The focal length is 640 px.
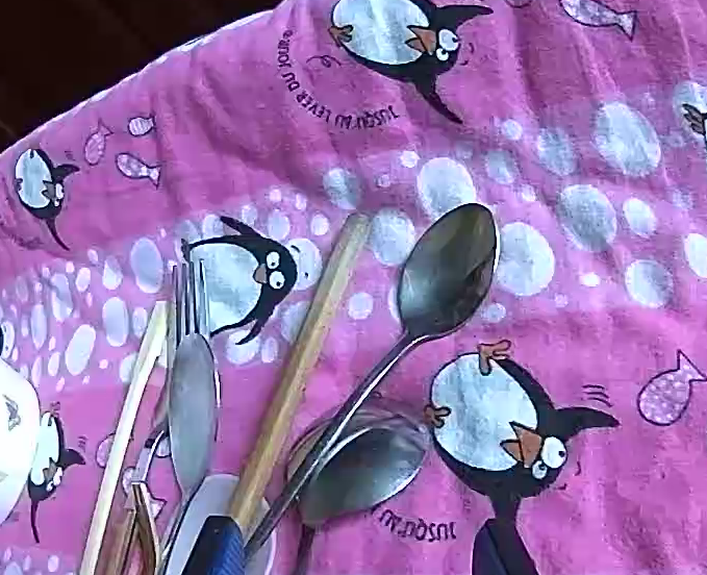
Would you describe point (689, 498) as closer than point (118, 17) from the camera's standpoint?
Yes

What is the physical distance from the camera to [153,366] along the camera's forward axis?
24.3 cm

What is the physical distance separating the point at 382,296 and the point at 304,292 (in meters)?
0.03

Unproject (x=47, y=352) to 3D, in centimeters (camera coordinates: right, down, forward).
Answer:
(-14.8, 2.8, 28.6)

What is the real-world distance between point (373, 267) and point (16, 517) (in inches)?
7.40

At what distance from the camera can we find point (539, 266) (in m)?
0.18

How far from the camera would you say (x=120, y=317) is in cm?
26.5

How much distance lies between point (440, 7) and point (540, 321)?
4.42 inches

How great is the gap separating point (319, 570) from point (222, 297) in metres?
0.11

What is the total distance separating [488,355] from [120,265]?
0.17 m

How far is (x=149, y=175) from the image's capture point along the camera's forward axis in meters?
0.26

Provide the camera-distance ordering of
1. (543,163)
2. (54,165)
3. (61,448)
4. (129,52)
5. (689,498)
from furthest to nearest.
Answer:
(129,52)
(54,165)
(61,448)
(543,163)
(689,498)

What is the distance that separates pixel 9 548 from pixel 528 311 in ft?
0.74

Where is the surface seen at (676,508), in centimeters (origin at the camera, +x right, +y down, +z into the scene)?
(7.6, 5.0, 13.1)

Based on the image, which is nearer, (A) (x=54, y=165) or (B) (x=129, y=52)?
(A) (x=54, y=165)

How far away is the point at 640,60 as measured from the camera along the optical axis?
0.18 metres

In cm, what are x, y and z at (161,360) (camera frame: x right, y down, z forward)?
(-7.5, 2.8, 24.3)

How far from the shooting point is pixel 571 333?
0.555 feet

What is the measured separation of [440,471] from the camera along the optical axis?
16.6 centimetres

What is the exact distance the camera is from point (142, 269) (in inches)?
10.52

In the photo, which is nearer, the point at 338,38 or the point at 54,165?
the point at 338,38

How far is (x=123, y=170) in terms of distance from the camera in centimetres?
27.0

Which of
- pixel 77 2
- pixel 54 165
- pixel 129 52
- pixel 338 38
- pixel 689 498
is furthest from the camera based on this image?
pixel 129 52
